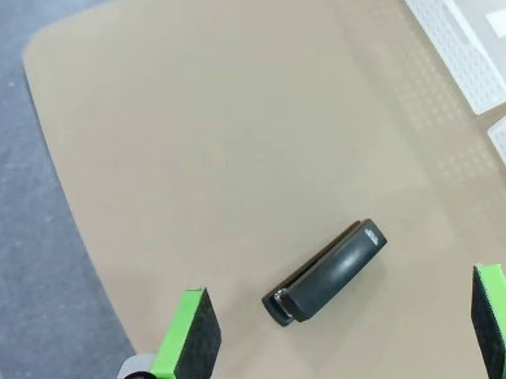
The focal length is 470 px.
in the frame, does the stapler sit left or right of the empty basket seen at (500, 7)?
Left.

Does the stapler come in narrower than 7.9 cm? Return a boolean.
True

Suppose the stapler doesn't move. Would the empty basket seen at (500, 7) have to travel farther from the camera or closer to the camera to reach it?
Closer.

